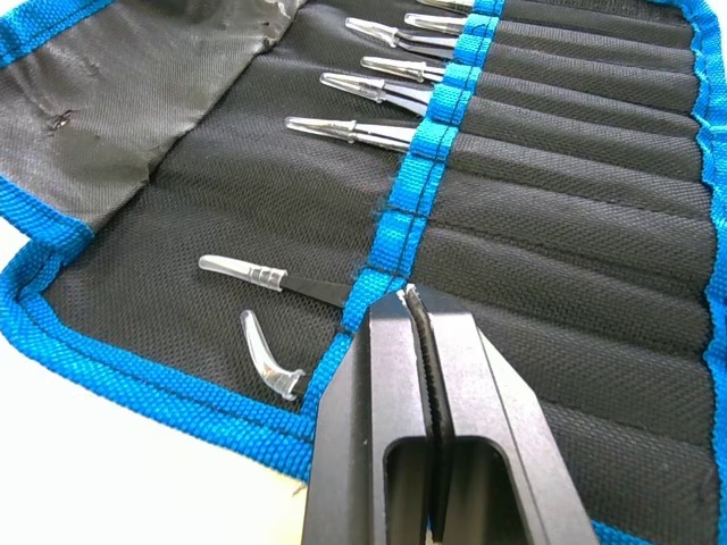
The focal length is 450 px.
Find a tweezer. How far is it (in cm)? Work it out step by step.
Location: (429, 45)
Edge pixels: (350, 29), (453, 50)
Span in pixels = sqrt((453 - 350)**2 + (50 - 29)**2) = 105 px
Actual span ~ 4.4 cm
Distance = focal length * actual span / span in pixels = 450 * 4.4 / 105 = 18.9 cm
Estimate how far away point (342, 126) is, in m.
0.149
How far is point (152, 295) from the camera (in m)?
0.118
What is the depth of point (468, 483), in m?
0.060
